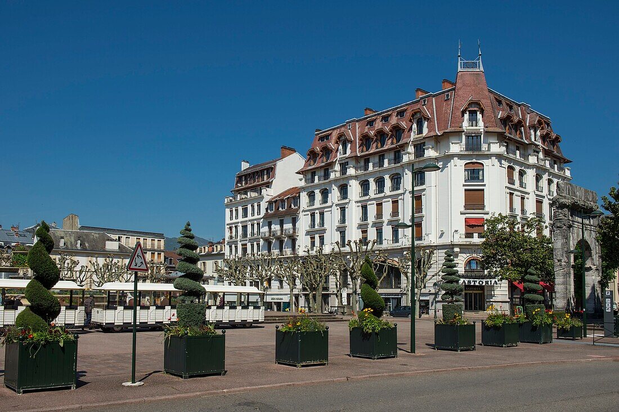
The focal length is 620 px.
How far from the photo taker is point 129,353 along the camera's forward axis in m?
19.8

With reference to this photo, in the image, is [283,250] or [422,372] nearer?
[422,372]

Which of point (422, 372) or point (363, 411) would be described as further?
point (422, 372)

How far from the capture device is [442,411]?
10.4m

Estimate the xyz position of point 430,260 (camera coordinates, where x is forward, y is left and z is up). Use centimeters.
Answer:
(5691, -1112, -500)

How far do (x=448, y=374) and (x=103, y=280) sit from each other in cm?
4768

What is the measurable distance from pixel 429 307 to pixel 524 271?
458 inches

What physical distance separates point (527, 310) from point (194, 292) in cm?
1678

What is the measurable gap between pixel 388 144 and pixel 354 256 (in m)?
12.8

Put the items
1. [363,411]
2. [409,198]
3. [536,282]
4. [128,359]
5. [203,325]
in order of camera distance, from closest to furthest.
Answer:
[363,411] < [203,325] < [128,359] < [536,282] < [409,198]

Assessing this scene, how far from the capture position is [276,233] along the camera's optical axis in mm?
78562

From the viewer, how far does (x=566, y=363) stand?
748 inches

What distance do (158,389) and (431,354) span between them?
10.5m

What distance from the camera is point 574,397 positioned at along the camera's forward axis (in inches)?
470

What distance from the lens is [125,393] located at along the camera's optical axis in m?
11.7

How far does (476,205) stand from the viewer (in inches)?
2328

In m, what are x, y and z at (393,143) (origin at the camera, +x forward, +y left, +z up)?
(65.38, -8.85, 6.64)

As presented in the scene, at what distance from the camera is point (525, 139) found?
210 feet

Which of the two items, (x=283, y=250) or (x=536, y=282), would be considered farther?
(x=283, y=250)

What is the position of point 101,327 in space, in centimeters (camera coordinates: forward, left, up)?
(3102, 1047, -612)

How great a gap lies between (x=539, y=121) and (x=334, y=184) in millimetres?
23576

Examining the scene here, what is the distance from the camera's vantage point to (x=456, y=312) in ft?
80.3

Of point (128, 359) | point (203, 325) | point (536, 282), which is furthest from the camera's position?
point (536, 282)
